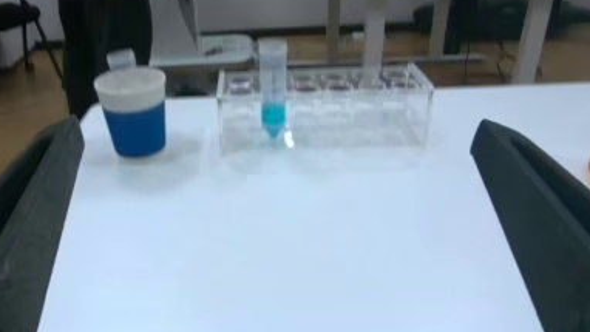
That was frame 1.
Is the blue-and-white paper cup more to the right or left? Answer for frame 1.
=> left
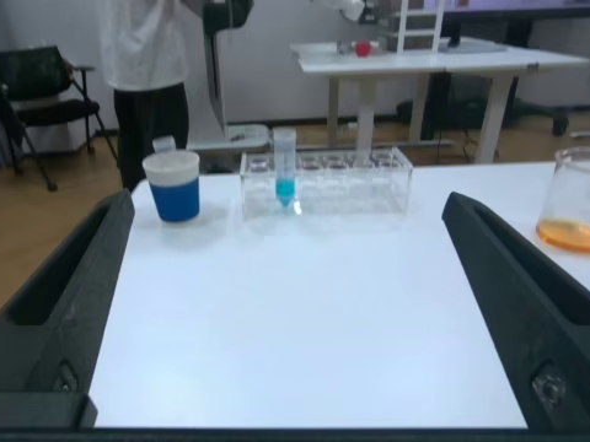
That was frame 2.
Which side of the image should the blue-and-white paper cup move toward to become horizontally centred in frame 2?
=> right
